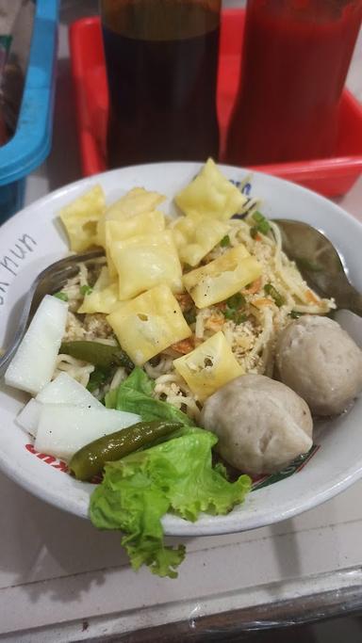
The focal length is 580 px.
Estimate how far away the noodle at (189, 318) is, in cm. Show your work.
Endpoints: (91, 390), (330, 300)
Real size ≈ 12.2 cm
Size in the image = √((330 - 91)² + (390 - 300)²) = 255 px
Distance = focal length × real size / size in the image = 580 × 12.2 / 255 = 27.7 cm
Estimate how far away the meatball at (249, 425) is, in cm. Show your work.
Endpoints: (232, 380), (286, 466)
Real size ≈ 3.9 cm
Size in the image = √((286 - 232)² + (466 - 380)²) = 102 px
Distance = focal length × real size / size in the image = 580 × 3.9 / 102 = 22.2 cm
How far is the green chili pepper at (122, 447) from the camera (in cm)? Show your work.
Endpoints: (74, 478), (168, 421)
Real size ≈ 4.2 cm
Size in the image = √((168 - 74)² + (478 - 421)²) = 110 px
Distance = focal length × real size / size in the image = 580 × 4.2 / 110 = 22.1 cm
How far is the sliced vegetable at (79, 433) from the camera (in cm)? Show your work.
Endpoints: (40, 413), (141, 420)
Real size ≈ 4.0 cm
Size in the image = √((141 - 40)² + (420 - 413)²) = 101 px
Distance = focal length × real size / size in the image = 580 × 4.0 / 101 = 23.0 cm
